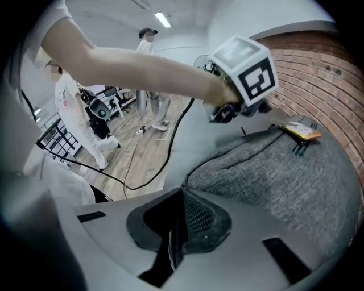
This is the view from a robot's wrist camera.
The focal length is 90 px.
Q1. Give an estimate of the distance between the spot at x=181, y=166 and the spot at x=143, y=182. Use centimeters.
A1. approx 97.1 centimeters

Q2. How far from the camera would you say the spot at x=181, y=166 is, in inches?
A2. The depth is 7.7 inches.

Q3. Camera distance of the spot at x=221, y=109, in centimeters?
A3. Maybe 15.0 centimeters.

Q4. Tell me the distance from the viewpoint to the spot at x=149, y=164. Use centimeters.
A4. I'd say 111.6 centimeters.

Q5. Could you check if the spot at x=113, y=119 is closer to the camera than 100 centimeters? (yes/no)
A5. No

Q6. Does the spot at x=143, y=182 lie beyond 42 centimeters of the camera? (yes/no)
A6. Yes

